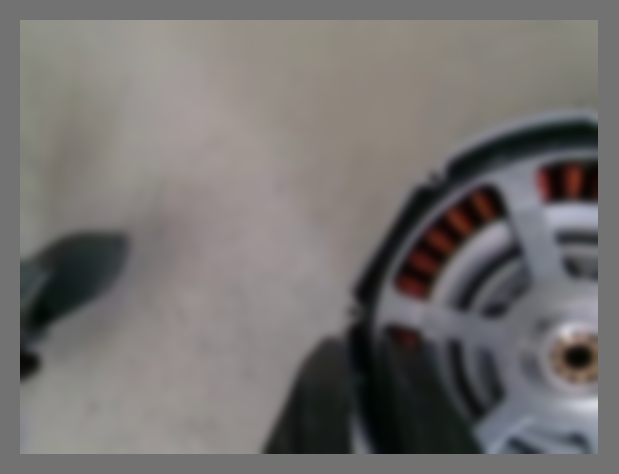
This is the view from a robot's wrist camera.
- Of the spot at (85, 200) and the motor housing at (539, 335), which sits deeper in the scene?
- That's the spot at (85, 200).
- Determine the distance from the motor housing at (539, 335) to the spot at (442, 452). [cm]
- They're about 3.5 cm apart.
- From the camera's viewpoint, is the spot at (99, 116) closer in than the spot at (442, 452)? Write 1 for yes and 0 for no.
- 0
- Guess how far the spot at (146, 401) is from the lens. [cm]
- The depth is 19.6 cm.
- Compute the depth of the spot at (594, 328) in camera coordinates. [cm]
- Looks like 8.9 cm.
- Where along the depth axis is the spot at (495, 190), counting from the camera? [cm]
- About 9.7 cm.
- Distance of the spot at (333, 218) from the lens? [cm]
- Roughly 15.6 cm.
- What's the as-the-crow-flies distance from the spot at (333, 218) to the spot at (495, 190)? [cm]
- It's about 6.6 cm.
